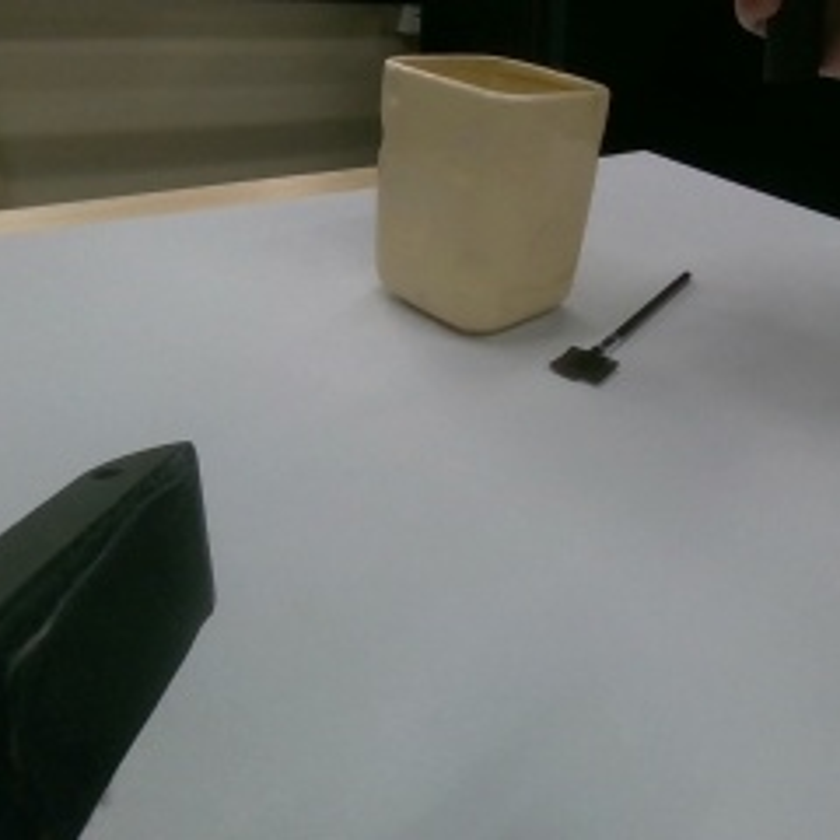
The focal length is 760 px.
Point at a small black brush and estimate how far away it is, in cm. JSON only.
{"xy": [617, 330], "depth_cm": 38.1}
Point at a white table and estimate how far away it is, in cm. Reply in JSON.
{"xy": [183, 383], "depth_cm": 30.0}
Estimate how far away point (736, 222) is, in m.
0.572
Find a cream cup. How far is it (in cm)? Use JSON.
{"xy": [491, 187], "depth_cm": 31.8}
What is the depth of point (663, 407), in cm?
33.2
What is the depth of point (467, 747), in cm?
18.4
